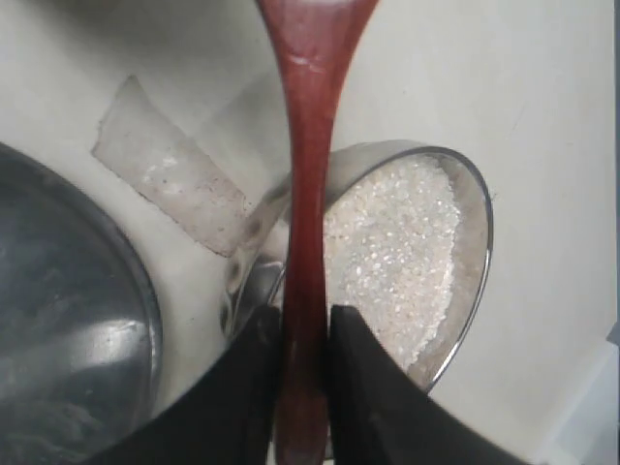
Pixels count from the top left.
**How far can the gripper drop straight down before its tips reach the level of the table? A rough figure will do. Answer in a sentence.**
The tool tip's height over the table is 97mm.

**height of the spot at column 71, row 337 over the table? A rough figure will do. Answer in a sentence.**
Measured up from the table, the spot at column 71, row 337 is at 0mm.

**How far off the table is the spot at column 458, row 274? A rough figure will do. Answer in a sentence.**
Relative to the table, the height of the spot at column 458, row 274 is 54mm.

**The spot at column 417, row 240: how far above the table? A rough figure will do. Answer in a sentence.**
The spot at column 417, row 240 is 52mm above the table.

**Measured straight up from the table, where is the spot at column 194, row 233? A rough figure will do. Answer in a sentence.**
The spot at column 194, row 233 is 0mm above the table.

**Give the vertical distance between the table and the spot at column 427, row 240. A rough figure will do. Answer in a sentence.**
Measured up from the table, the spot at column 427, row 240 is at 51mm.

